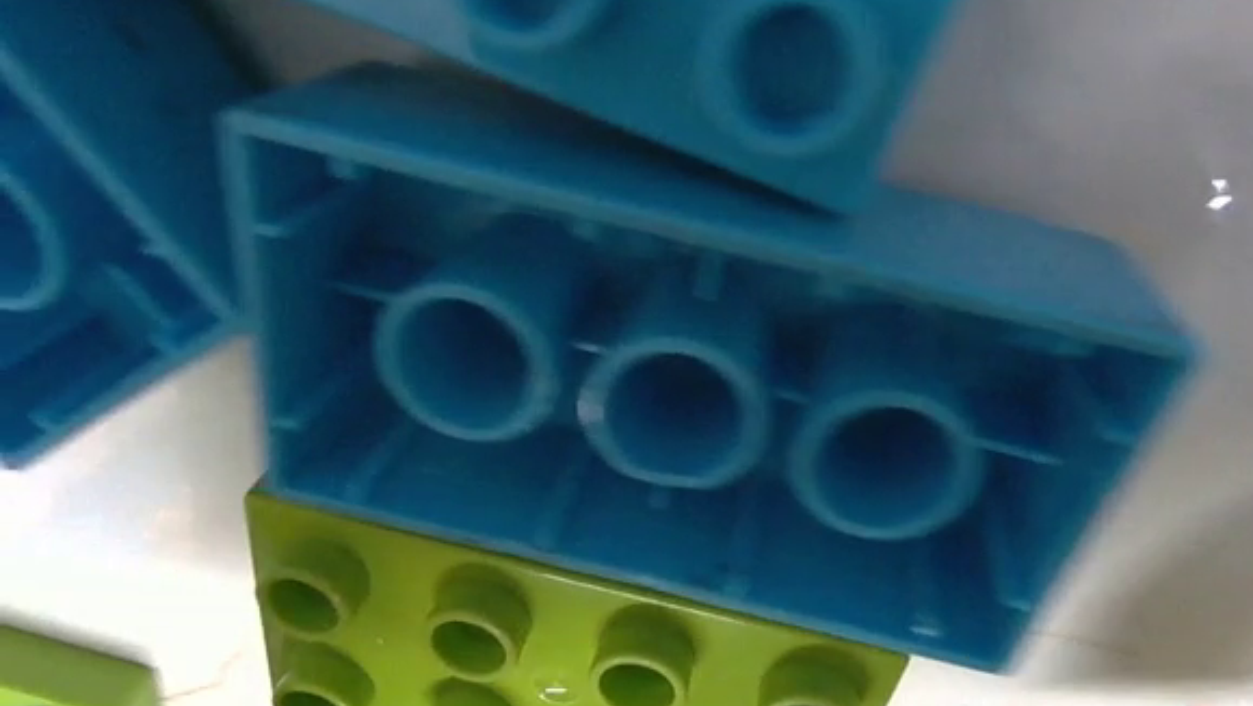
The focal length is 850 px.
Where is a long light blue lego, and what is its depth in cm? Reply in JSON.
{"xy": [570, 349], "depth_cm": 6.7}
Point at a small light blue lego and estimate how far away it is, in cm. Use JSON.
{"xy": [117, 289], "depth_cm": 6.8}
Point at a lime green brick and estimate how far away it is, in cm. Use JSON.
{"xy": [641, 696], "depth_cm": 8.8}
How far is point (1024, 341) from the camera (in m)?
0.065
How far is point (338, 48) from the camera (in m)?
0.072
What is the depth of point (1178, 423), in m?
0.081
